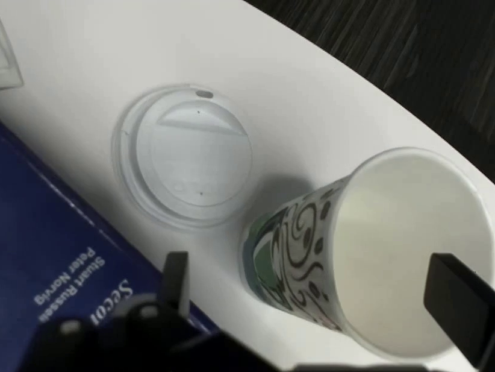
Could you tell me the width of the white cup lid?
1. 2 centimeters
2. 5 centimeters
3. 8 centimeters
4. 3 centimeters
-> 3
